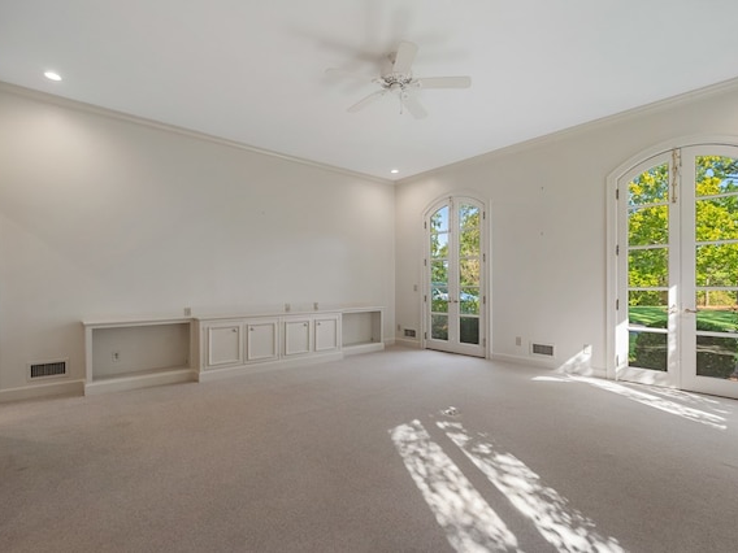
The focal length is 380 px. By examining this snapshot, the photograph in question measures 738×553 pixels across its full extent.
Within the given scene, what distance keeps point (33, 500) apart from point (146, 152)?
154 inches

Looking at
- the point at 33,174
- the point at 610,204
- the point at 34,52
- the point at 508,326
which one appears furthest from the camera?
the point at 508,326

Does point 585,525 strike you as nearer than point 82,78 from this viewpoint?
Yes

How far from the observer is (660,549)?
176 centimetres

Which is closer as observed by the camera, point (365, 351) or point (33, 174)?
point (33, 174)

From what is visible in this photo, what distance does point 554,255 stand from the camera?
5.33 metres

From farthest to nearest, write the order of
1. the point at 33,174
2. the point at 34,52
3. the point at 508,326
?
the point at 508,326 > the point at 33,174 > the point at 34,52

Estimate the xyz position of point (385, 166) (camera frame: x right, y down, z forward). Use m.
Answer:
(0.28, -1.90, 6.59)

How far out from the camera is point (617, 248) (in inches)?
186

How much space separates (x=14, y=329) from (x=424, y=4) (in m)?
4.86

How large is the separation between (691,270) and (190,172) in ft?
19.9

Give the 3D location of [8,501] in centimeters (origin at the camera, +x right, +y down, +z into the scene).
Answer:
(-197, 123, 202)

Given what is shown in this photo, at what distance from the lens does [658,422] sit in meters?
3.34

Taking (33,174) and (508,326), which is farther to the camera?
(508,326)

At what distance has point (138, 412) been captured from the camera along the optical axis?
3.47 m

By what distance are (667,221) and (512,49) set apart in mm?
2742

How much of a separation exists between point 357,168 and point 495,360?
391cm

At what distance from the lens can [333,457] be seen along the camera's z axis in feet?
8.57

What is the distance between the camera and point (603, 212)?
4.85 m

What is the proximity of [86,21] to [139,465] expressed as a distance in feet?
10.9

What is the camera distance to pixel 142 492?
7.00 ft

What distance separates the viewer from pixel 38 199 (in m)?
3.94

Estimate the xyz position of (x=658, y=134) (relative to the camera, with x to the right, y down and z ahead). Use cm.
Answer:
(331, -163, 443)
